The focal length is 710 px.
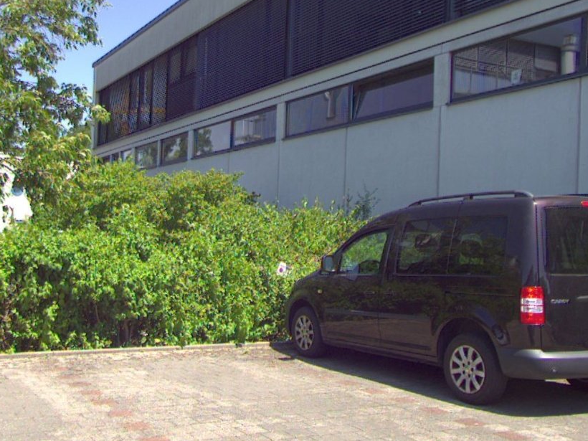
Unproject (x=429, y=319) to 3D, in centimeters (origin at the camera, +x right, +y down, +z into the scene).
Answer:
(131, 95, 730)

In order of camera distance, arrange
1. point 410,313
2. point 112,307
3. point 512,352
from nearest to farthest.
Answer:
point 512,352
point 410,313
point 112,307

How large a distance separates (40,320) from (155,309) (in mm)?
1452

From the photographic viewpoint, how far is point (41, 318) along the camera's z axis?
8101 mm

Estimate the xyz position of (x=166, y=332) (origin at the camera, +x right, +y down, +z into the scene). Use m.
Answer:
(-1.68, 1.40, 9.08)

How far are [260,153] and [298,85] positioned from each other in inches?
89.6

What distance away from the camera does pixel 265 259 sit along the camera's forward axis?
10.2 meters

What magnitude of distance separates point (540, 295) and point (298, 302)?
331 cm

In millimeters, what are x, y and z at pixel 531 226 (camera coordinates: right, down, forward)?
(1997, 58, 6460)

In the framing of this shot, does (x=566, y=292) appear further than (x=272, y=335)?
No

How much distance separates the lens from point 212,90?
882 inches

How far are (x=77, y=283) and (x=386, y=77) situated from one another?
9746 millimetres

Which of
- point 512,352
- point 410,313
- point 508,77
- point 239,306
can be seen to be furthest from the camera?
point 508,77

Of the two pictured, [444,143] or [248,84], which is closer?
[444,143]

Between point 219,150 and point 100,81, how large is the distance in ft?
43.6

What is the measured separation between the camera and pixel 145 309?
9.11 meters

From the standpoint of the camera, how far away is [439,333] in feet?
23.2

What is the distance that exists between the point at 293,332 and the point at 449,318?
8.34 feet

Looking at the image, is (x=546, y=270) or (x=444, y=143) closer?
(x=546, y=270)

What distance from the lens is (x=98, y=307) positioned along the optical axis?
863 centimetres

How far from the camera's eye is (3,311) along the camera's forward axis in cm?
811

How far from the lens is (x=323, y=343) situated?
951cm

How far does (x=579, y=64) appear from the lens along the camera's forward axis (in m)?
11.6
